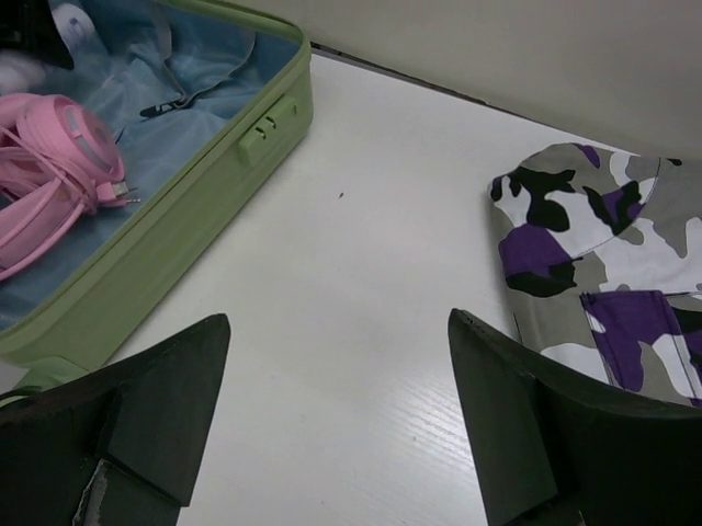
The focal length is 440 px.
> the depth at the spot at pixel (x=330, y=499)?
It's roughly 32.7 cm from the lens.
> In terms of distance from the camera, by what margin does the spot at pixel (x=195, y=37) exceed the spot at pixel (x=535, y=406)?
45.9 cm, approximately.
> Check whether the distance from the camera to the spot at pixel (x=17, y=194) is below 25 cm.
Nope.
> Straight-line distance, the spot at pixel (x=574, y=388) to the spot at pixel (x=330, y=499)?
It comes to 29.7 cm.
> Please determine how far apart the spot at pixel (x=17, y=194) and the spot at pixel (x=535, y=406) are.
I get 52.7 cm.
> Depth to the spot at pixel (x=519, y=365), please.
I'd estimate 9.4 cm.
> Depth to the spot at pixel (x=122, y=507), please.
8.2 cm.
